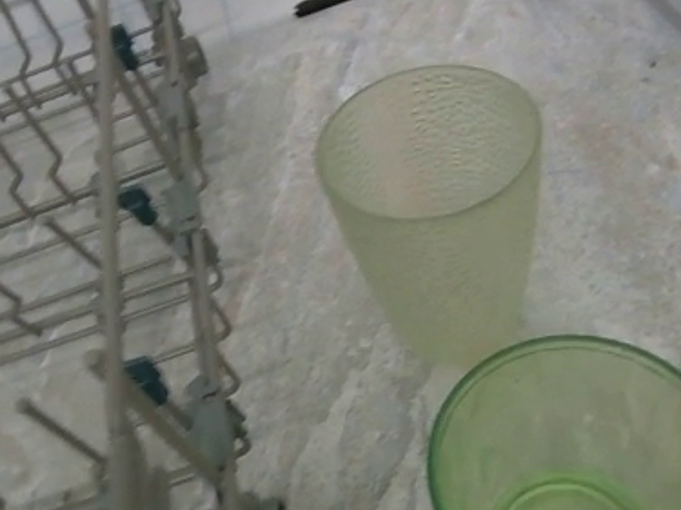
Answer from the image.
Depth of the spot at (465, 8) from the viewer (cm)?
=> 49.0 cm
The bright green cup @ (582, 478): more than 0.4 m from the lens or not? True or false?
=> False
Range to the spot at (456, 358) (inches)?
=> 12.5 in
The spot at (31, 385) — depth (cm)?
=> 36.9 cm
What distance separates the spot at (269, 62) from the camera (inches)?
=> 19.8 in
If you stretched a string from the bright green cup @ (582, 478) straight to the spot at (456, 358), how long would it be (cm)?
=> 7.3 cm
